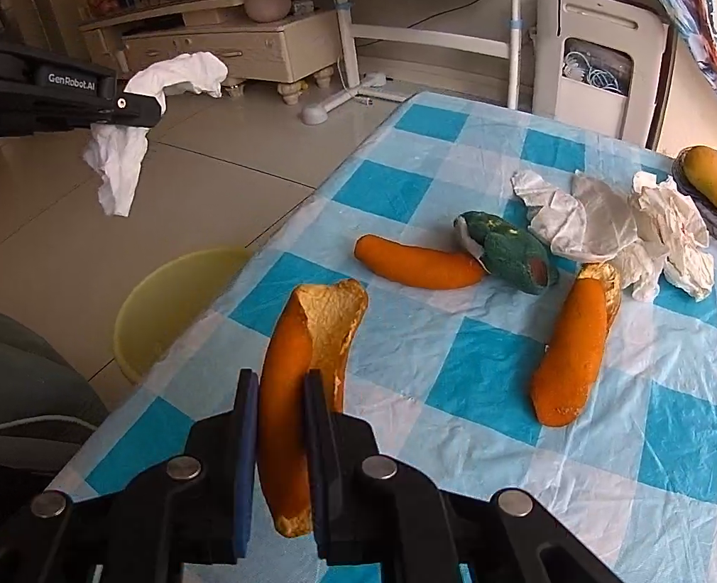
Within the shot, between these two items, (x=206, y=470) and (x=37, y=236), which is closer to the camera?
(x=206, y=470)

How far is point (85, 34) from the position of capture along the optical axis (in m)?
1.834

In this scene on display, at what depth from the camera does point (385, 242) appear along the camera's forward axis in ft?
0.770

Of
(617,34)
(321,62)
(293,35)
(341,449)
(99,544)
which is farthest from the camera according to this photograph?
(321,62)

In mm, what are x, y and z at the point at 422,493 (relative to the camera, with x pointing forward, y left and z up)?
(71, -12, -35)

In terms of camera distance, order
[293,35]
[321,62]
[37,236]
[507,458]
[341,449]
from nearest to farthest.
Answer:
[341,449], [507,458], [37,236], [293,35], [321,62]

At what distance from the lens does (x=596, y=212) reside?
0.245 metres

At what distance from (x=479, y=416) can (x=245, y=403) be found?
0.119 m

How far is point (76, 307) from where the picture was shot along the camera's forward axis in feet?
2.708

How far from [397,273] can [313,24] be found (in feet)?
4.575

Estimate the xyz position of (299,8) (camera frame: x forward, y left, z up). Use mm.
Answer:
(1306, 171, 1000)

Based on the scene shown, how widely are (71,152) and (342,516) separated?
74.48 inches

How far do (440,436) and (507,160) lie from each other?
23.0 cm

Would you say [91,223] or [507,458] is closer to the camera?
[507,458]

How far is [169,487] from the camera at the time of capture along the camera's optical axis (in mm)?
66

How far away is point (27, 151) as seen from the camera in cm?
154.7

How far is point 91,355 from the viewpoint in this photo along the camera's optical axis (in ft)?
2.401

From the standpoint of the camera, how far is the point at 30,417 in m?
0.417

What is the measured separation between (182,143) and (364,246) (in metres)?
1.332

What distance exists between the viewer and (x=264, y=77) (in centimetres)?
139.2

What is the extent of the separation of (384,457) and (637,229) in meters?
0.222

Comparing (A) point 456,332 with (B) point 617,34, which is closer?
(A) point 456,332

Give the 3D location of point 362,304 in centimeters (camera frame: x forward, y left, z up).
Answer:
(13.6, -0.1, -0.4)
